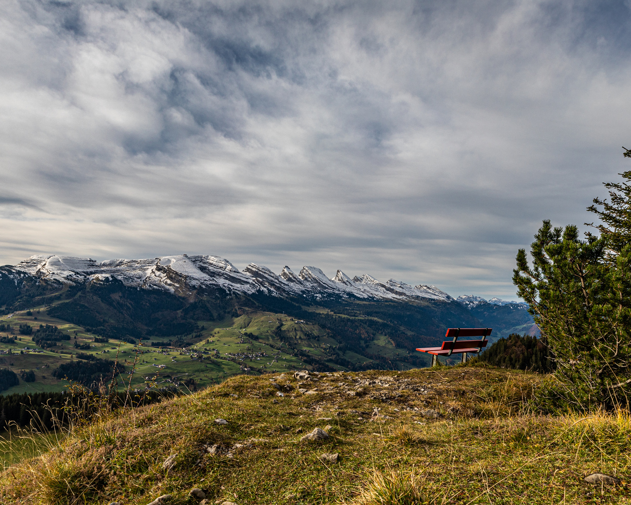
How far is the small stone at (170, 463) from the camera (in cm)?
534.8
